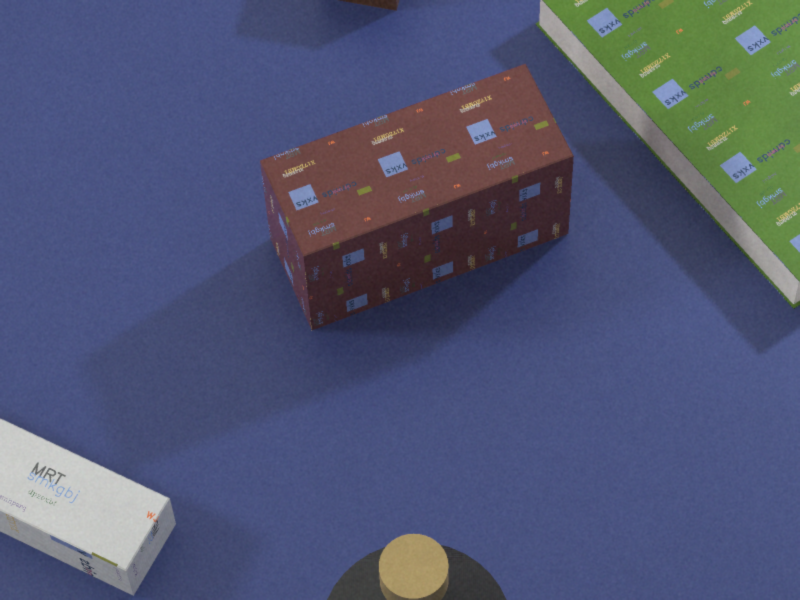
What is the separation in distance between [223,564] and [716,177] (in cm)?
36.4

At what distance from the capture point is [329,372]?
154.3 cm

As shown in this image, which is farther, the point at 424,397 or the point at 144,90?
the point at 144,90

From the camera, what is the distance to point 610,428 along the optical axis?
1522 millimetres

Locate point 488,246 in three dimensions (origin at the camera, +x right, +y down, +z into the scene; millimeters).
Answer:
(51, -31, 1554)

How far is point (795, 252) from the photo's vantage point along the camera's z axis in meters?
1.53

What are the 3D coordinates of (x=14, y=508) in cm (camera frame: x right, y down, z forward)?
(-21.1, 11.4, 146.7)

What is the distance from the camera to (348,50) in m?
1.65

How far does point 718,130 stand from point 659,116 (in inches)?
1.40

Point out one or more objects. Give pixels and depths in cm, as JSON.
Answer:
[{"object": "box", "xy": [418, 195], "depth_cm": 149.1}]

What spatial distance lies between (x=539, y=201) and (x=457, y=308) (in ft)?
0.27

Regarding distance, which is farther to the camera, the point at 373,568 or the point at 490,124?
the point at 490,124

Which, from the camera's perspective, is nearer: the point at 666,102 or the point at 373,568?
the point at 373,568

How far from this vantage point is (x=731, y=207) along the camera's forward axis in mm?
1550

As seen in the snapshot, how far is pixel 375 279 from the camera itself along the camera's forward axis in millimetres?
1533

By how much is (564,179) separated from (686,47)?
0.454 ft

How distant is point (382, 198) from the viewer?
4.892 feet

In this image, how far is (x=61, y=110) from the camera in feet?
5.35
